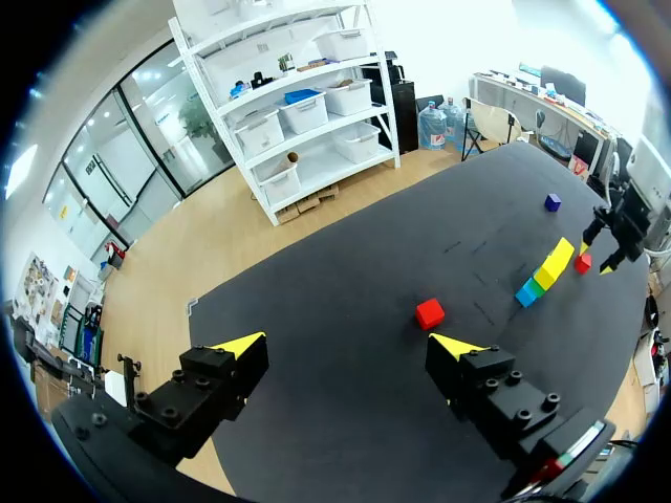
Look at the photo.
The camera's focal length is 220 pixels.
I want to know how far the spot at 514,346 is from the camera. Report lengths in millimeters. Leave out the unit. 234
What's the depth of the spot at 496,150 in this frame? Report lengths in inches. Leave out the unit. 20.2
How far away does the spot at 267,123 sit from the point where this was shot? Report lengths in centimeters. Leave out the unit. 106.4
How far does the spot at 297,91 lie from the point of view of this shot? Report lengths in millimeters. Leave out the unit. 1177
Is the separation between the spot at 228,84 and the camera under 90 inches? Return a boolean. true
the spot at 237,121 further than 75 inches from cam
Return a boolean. false
